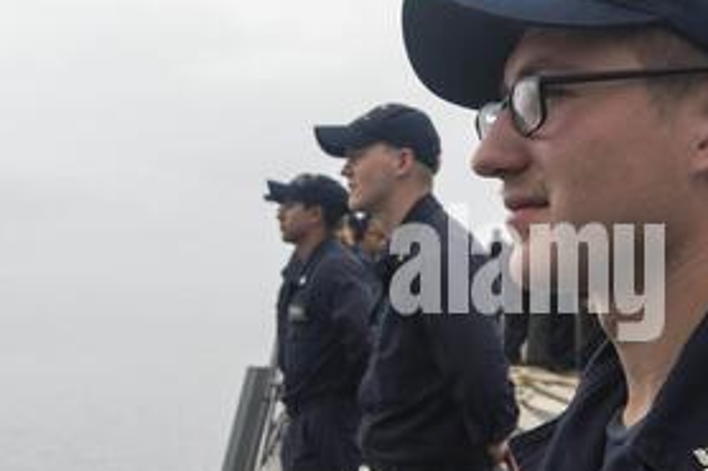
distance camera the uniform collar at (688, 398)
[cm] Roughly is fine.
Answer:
99
